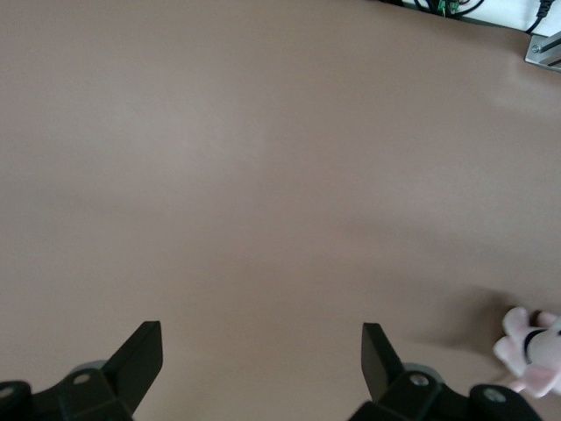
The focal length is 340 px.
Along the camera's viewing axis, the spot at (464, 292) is 22.9 in out.
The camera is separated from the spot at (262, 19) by 21.4 in.
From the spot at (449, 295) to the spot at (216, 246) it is 16.2 in.
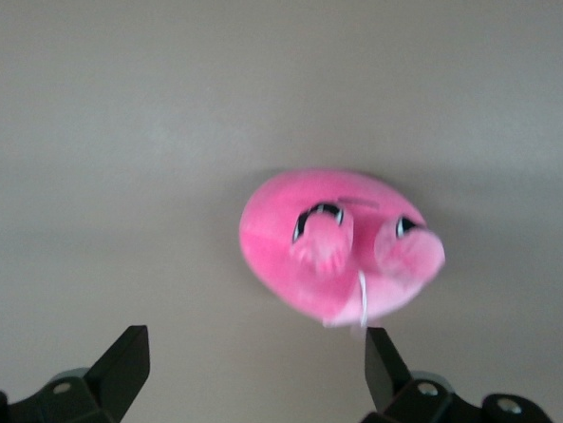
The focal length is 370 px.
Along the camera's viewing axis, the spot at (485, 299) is 17.2 in out.
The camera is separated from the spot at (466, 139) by 16.2 in.
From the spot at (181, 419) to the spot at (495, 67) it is 22.5 in.
